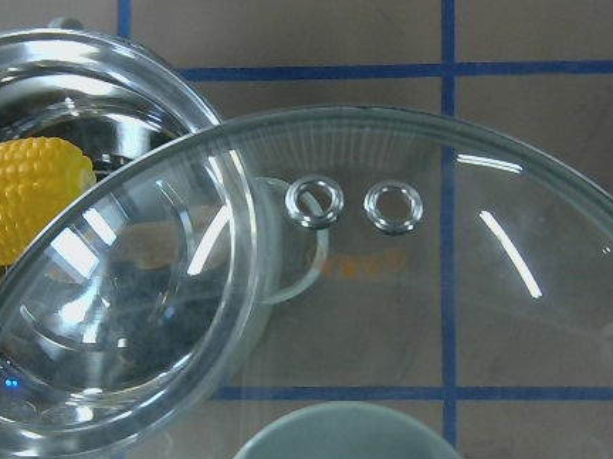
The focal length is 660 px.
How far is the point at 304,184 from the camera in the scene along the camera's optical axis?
0.225 metres

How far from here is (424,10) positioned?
49.0 centimetres

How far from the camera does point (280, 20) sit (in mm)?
493

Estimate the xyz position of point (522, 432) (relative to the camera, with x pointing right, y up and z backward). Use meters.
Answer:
(0.153, -0.144, -0.459)

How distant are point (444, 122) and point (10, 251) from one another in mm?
185

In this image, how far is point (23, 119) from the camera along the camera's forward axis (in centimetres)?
40.7

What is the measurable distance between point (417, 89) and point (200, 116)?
0.636 feet

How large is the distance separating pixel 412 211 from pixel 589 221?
58 mm

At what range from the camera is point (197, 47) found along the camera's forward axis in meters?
0.494

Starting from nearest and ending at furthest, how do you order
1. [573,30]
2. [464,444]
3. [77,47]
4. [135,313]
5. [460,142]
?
[460,142] < [135,313] < [77,47] < [464,444] < [573,30]

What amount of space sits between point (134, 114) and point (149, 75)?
47 mm

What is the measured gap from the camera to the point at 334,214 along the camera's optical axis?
236 mm

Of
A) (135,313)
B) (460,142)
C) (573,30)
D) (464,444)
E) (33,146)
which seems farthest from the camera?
(573,30)

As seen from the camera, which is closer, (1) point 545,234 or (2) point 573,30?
(1) point 545,234

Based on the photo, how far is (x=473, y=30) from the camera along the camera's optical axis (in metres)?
0.488

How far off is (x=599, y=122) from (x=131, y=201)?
1.266ft

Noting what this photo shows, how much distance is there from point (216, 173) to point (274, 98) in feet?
0.925

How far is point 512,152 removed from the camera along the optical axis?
0.206 meters

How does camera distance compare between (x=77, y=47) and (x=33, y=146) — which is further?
(x=77, y=47)

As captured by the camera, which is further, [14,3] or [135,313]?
[14,3]

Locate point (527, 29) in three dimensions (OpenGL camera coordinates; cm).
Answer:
(16.1, 14.7, -48.7)

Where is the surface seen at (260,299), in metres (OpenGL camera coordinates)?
(-0.019, -0.029, -0.272)

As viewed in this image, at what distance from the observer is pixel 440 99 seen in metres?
0.486
